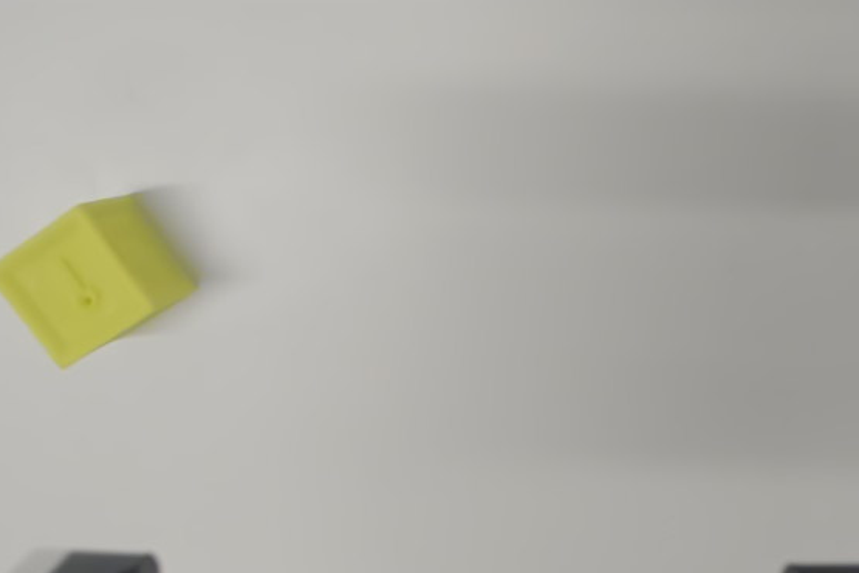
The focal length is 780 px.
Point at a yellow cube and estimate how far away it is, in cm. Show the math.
Position in the image: (93, 282)
Endpoints: (26, 324), (163, 229)
Size in the image = √((163 - 26)² + (324 - 229)²) = 167 px
Actual size ≈ 7.7 cm
Distance from the camera = focal length × actual size / size in the image = 780 × 7.7 / 167 = 36.0 cm
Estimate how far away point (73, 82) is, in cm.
36.9
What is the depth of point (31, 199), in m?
0.384
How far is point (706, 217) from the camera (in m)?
0.387
